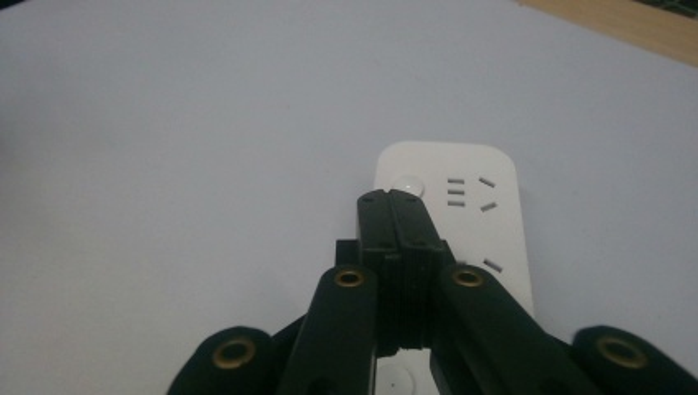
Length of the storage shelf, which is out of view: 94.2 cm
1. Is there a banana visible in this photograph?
No, there is not.
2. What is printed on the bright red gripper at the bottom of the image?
The gripper is black rather than red, and no printing is evident on it.
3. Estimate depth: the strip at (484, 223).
From the viewpoint of this photo, the strip at (484, 223) is 15.7 cm away.
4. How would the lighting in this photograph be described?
Dim and rather muted
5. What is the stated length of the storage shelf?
The stated length of the storage shelf is 94.2 cm.
